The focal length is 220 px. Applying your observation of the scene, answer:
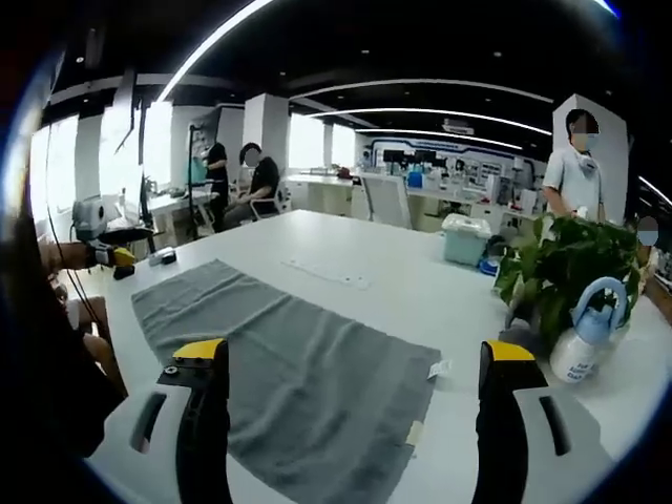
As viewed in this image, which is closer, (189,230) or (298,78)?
(189,230)

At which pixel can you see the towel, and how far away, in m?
(284,357), 0.324 m

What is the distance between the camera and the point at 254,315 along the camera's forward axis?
1.363ft

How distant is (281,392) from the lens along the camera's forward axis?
0.259 m

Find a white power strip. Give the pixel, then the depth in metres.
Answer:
(331,273), 0.621 metres

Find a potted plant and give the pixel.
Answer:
(562, 278)

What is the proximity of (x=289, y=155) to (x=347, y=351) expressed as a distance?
218.06 inches

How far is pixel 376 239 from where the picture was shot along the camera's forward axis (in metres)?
0.906

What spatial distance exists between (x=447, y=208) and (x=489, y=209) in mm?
2809

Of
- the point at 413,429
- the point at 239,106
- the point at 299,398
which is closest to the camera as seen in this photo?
the point at 413,429

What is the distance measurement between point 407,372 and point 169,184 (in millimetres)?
4925

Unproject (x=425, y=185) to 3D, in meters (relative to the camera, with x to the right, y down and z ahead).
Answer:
(1.168, -0.889, 3.127)

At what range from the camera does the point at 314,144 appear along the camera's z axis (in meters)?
5.759

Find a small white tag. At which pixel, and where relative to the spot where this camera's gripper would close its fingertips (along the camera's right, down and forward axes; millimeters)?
(438, 370), offset (140, 157, 180)

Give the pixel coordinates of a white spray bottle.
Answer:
(580, 347)

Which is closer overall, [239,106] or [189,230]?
[189,230]

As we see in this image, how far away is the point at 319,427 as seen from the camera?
0.700 feet

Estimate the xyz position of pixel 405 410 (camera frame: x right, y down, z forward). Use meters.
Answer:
(0.081, 0.234, 0.241)

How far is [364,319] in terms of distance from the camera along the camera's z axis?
0.440 m

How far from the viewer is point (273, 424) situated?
0.678ft

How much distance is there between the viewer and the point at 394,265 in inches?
27.23

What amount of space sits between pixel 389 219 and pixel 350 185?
6.079 ft
